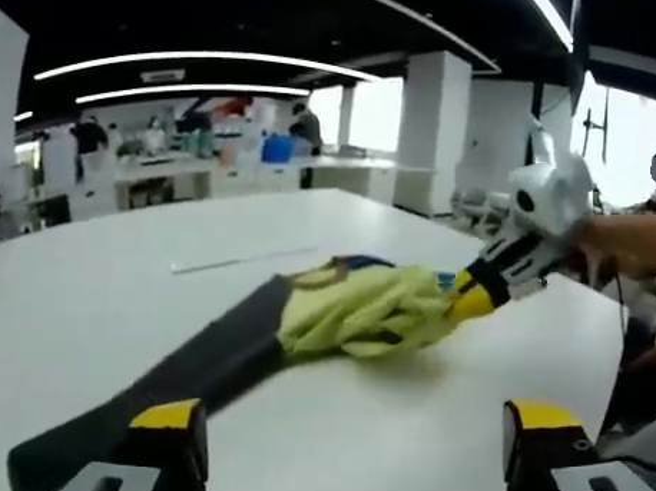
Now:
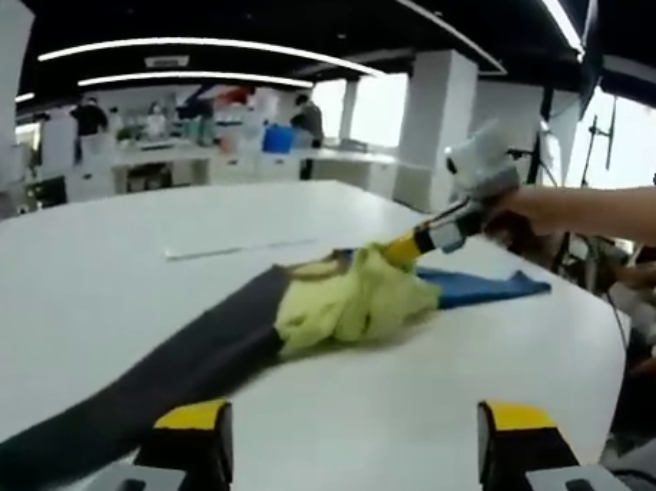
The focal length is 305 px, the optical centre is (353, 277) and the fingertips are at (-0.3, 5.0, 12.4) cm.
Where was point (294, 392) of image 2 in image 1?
[298, 396]
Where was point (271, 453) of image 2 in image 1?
[276, 452]
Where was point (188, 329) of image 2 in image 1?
[195, 340]
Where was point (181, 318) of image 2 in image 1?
[187, 330]
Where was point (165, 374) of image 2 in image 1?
[175, 382]
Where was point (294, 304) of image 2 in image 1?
[296, 312]
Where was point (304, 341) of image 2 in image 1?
[308, 348]
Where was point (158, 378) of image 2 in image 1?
[168, 386]
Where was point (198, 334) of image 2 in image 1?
[205, 344]
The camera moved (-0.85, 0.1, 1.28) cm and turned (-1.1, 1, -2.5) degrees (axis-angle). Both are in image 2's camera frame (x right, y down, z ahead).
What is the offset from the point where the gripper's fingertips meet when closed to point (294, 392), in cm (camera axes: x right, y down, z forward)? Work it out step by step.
Match in image 1: (298, 396)
Lens distortion: small
Corrected for the turn = (298, 396) rotated by (1.1, -1, 2.5) degrees = (288, 387)
Parallax in x = 288 - 294 = -6 px, too small to triangulate
Estimated depth ≈ 24.5 cm
Right of the camera ≈ -5.1 cm
Down from the camera ≈ 9.9 cm
From the fingertips = (right, down, depth) - fingertips = (-5.1, 9.9, 24.5) - (-0.3, 5.0, 12.4) = (-4.8, 4.9, 12.1) cm
Is that point where the fingertips would close? no
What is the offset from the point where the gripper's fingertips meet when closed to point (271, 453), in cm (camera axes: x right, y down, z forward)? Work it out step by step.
Match in image 1: (276, 452)
Lens distortion: too large to triangulate
Estimated depth ≈ 18.7 cm
Right of the camera ≈ -5.9 cm
Down from the camera ≈ 12.6 cm
From the fingertips = (right, down, depth) - fingertips = (-5.9, 12.6, 18.7) - (-0.3, 5.0, 12.4) = (-5.6, 7.6, 6.3) cm
Is that point where the fingertips would close? no
